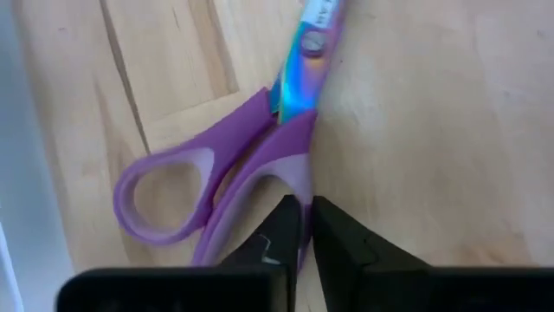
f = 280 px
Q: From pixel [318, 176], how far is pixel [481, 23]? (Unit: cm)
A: 7.8 cm
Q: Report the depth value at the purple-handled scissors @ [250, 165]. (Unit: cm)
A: 10.2 cm
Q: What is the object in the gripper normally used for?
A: Cutting things like paper
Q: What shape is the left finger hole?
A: It is a rounded oval loop.
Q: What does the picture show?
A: A black gripper is at the handle of purple scissors with shiny multicolored blades, over a light wooden surface.
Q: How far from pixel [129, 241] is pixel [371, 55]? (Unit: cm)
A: 12.0 cm
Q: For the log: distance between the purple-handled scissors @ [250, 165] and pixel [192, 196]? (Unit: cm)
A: 3.1 cm
